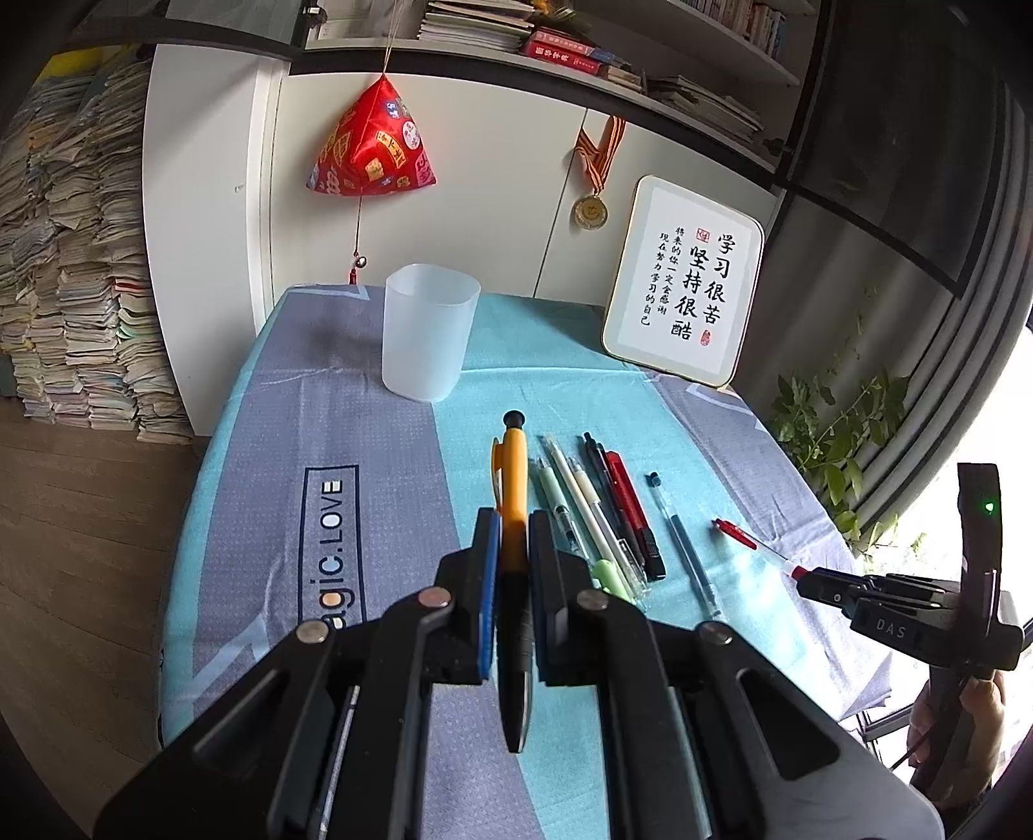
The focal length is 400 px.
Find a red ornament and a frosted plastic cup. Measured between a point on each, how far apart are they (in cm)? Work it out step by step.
Red ornament: pixel (374, 152), depth ≈ 39.5 cm
Frosted plastic cup: pixel (410, 348), depth ≈ 29.4 cm
Offset in the image plane ≈ 30.3 cm
Depth offset = 39.5 - 29.4 = 10.1 cm
Total distance = √(offset in the image plane² + depth offset²) = √(30.3² + 10.1²) = 31.9 cm
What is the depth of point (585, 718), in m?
0.168
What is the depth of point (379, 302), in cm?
44.2
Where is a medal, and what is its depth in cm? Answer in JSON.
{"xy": [589, 211], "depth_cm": 64.9}
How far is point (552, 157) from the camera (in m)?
0.576
